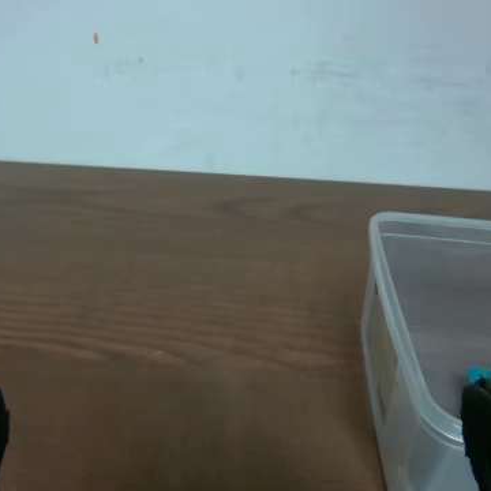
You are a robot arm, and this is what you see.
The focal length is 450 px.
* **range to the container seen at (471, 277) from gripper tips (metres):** 0.312
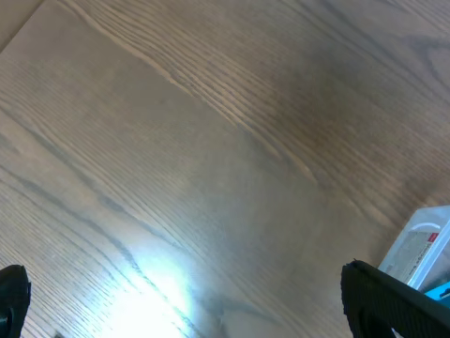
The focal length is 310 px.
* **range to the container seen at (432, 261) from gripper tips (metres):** 0.322
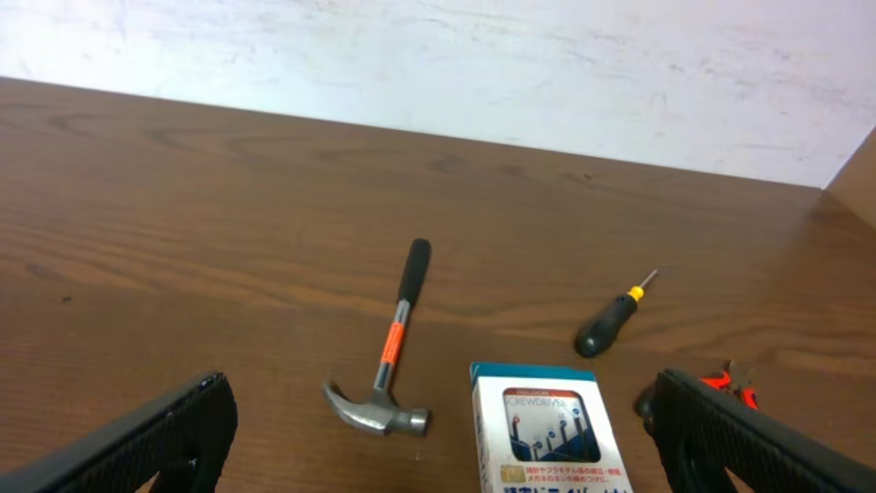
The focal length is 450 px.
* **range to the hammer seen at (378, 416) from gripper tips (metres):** 0.174
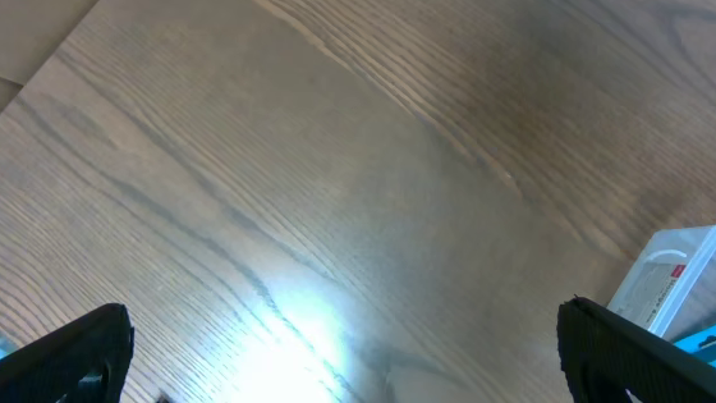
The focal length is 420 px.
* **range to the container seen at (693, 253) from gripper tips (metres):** 0.351
